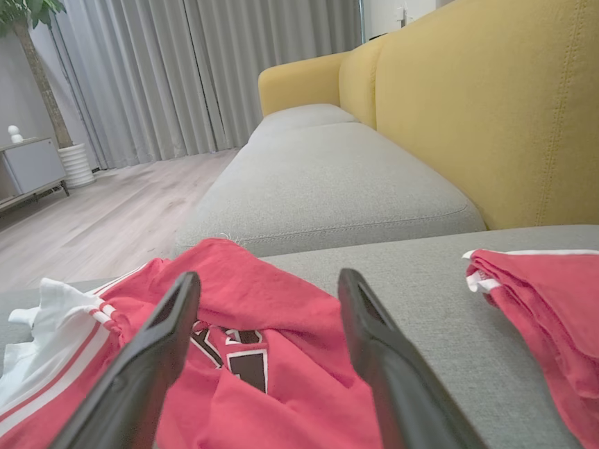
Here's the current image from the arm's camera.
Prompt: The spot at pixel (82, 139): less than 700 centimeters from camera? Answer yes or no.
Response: Yes

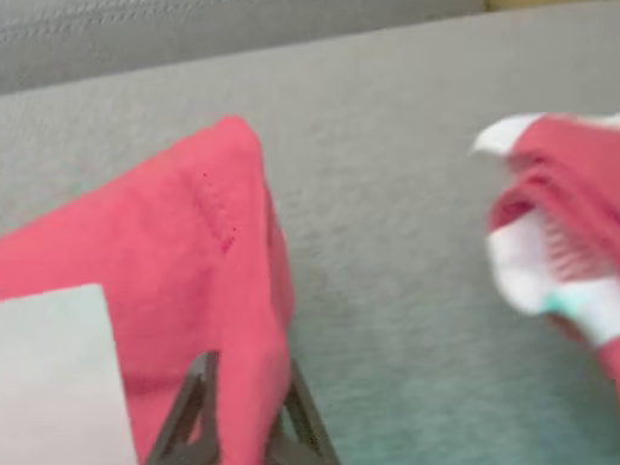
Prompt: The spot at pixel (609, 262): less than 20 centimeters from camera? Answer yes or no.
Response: Yes

